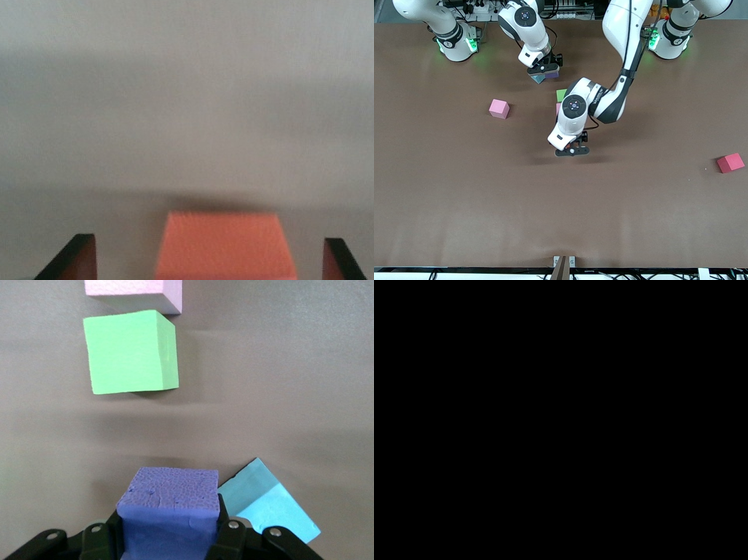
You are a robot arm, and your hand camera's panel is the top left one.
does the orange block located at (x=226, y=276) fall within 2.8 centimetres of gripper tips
Yes
